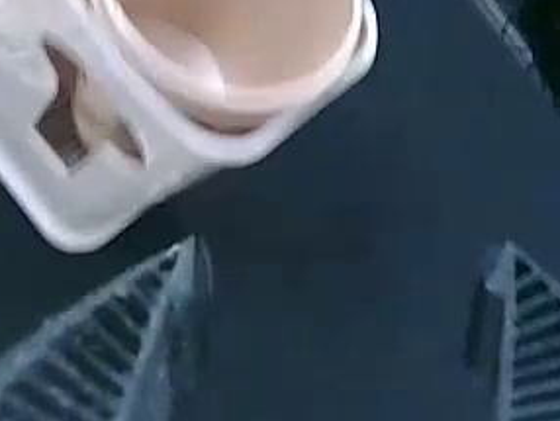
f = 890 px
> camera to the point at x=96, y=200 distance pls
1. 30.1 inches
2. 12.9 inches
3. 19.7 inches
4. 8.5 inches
2.
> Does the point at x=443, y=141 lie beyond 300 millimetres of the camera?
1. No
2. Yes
2.
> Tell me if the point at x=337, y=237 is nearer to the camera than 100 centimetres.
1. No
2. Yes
2.
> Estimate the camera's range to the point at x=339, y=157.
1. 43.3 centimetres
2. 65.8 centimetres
1.
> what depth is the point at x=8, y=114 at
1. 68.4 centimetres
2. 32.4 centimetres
2.
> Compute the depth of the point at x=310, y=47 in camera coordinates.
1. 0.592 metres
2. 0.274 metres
2.
